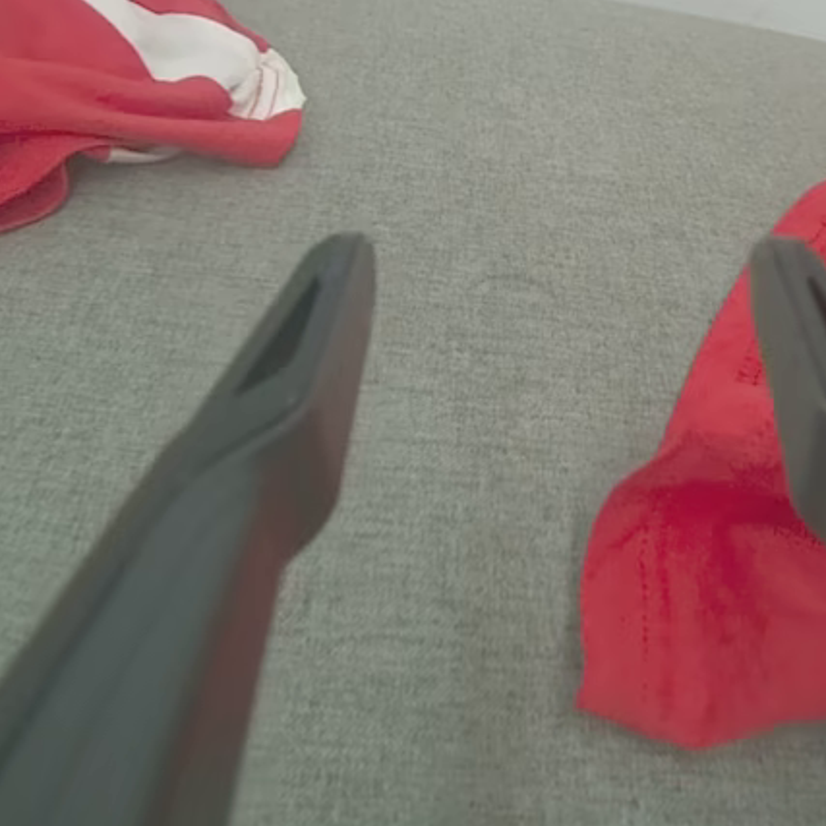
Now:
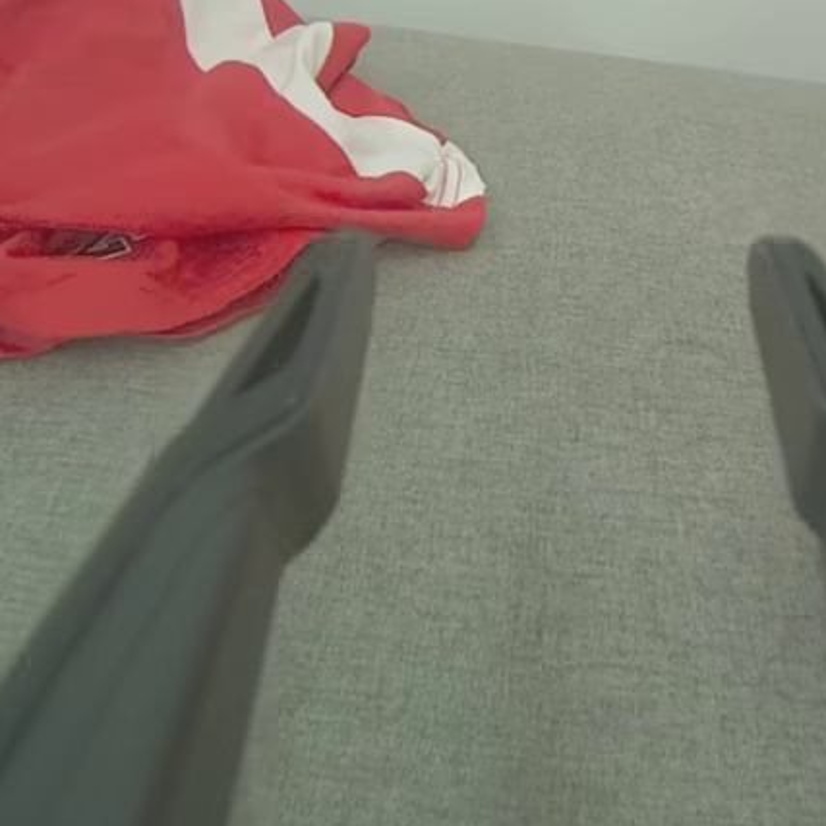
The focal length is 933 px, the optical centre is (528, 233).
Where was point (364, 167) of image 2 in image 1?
[160, 69]
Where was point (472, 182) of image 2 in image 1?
[291, 94]
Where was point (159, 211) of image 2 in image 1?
out of view
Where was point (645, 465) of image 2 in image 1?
[450, 410]
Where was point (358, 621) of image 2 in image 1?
hidden
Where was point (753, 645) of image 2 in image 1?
[552, 611]
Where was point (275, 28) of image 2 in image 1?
out of view
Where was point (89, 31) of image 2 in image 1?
out of view
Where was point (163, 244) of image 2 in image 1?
out of view
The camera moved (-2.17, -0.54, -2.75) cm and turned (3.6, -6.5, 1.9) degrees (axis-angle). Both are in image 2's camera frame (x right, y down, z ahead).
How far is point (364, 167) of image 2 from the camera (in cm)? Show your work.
In image 1: (160, 69)
Lens distortion: small
Without the rotation = (160, 69) rotated by (-3.6, 6.5, -1.9) degrees = (276, 144)
Parallax in x = 276 - 364 = -88 px
Pixels from centre = 276 - 528 = -252 px
Depth = (focal length * move right - pixels from centre * move ahead) / parallax = (933 * (-2.17) - (-252) * (-2.75)) / (-88) = (-2024.61 - 693) / (-88) = -2717.61 / (-88) = 30.9 cm
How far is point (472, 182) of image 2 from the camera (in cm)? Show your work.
In image 1: (291, 94)
Lens distortion: small
Without the rotation = (291, 94) rotated by (-3.6, 6.5, -1.9) degrees = (399, 162)
Parallax in x = 399 - 472 = -73 px
Pixels from centre = 399 - 528 = -129 px
Depth = (focal length * move right - pixels from centre * move ahead) / parallax = (933 * (-2.17) - (-129) * (-2.75)) / (-73) = (-2024.61 - 354.75) / (-73) = -2379.36 / (-73) = 32.6 cm
